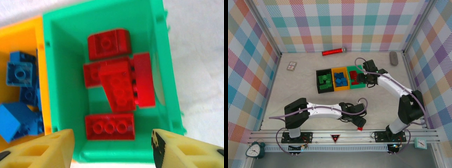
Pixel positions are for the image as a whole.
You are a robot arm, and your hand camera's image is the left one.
<question>Is my end effector aligned on the green bin near (52,70) inside 3 centimeters?</question>
<answer>nope</answer>
<question>Would the hand remain short of the green bin near (52,70) following a 4 centimeters forward move along its axis?</question>
<answer>yep</answer>
